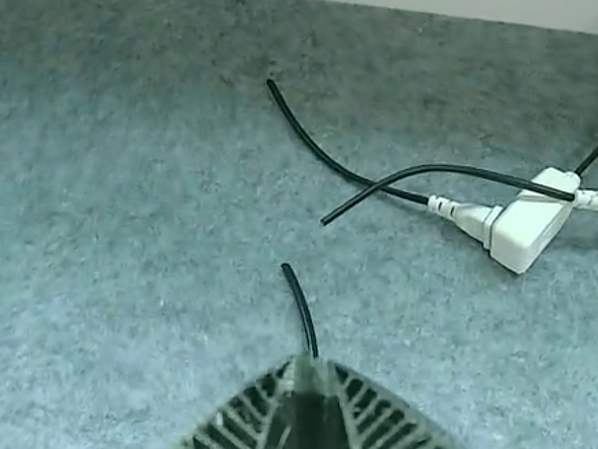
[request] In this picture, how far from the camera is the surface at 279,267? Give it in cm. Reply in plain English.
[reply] The surface at 279,267 has a depth from the camera of 32.6cm.
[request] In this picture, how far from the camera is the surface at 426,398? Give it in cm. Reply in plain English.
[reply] The surface at 426,398 has a depth from the camera of 27.9cm.
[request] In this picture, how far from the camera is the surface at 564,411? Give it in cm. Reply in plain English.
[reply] The surface at 564,411 has a depth from the camera of 26.6cm.
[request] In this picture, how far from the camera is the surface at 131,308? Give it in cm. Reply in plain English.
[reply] The surface at 131,308 has a depth from the camera of 32.9cm.
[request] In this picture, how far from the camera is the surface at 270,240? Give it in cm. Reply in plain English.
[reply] The surface at 270,240 has a depth from the camera of 33.5cm.
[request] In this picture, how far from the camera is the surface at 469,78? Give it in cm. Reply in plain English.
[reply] The surface at 469,78 has a depth from the camera of 36.8cm.
